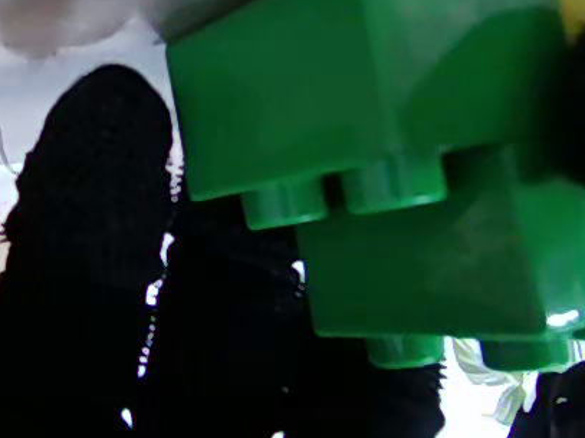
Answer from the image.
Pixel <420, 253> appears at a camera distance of 3.4 inches.
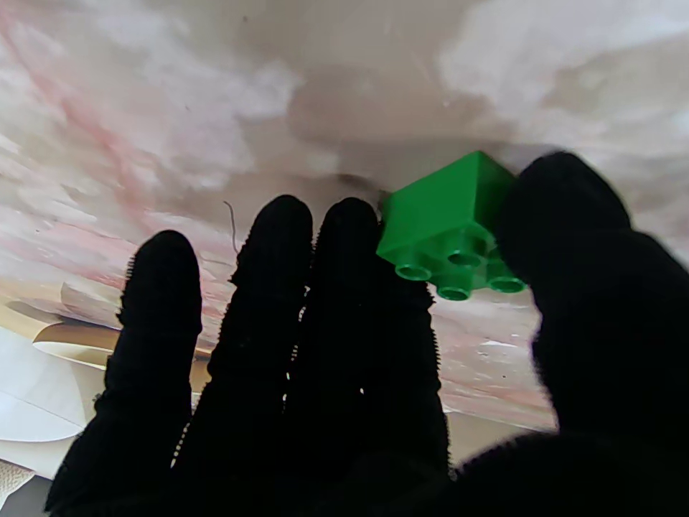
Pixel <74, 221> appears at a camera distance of 7.7 inches.
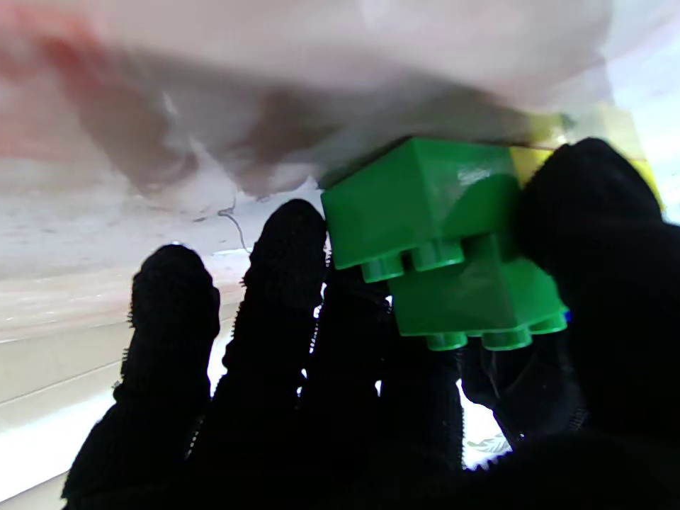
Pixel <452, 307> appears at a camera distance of 3.3 inches.
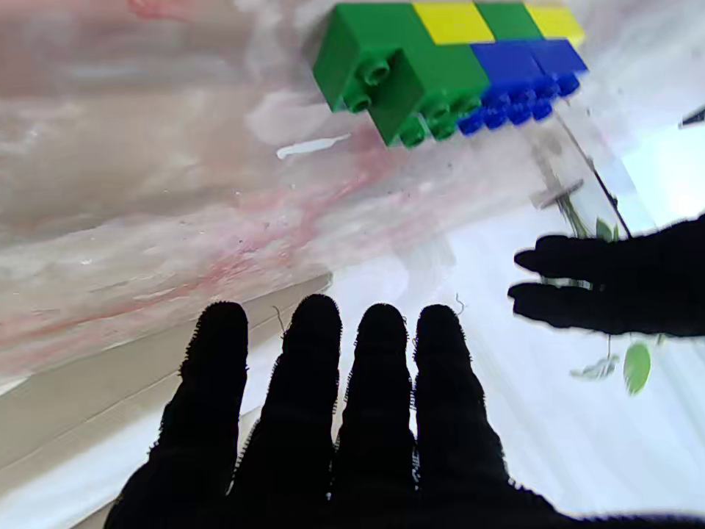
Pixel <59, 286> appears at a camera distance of 9.6 inches.
